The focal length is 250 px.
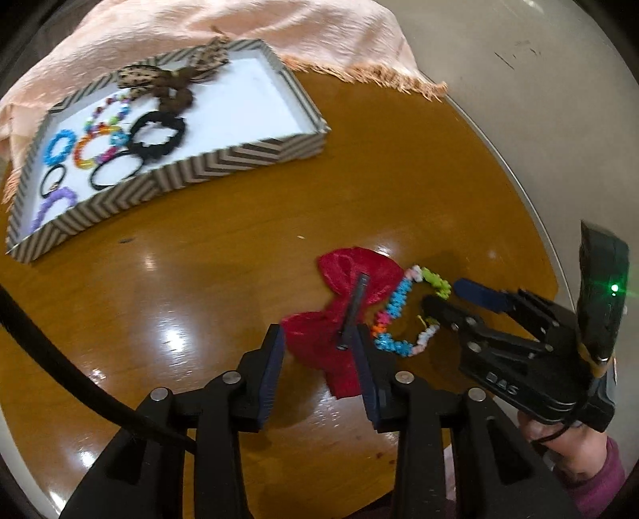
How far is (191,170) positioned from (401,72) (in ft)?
1.276

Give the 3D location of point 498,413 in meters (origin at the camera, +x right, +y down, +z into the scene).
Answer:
(0.056, 0.046, 0.051)

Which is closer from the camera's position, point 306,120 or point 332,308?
point 332,308

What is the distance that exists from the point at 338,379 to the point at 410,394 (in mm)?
92

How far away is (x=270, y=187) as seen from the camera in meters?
0.195

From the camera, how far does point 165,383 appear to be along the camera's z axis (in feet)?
0.423

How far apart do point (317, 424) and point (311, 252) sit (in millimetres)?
128

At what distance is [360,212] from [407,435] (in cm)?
18.5

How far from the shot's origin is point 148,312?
0.140 metres

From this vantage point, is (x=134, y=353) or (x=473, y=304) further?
(x=473, y=304)

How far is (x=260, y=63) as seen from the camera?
245 millimetres

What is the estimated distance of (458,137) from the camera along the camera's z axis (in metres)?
0.319

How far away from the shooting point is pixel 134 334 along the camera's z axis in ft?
0.432

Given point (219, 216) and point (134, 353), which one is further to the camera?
point (219, 216)

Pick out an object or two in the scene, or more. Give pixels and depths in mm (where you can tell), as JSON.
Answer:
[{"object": "leopard-print bow", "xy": [172, 76]}, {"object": "striped tray", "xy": [224, 159], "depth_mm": 164}, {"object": "red bow", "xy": [340, 319], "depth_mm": 162}]

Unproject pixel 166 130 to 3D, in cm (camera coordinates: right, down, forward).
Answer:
(-15.4, -13.7, 18.1)

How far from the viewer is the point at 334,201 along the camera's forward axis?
207 millimetres

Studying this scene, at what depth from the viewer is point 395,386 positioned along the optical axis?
0.073 meters
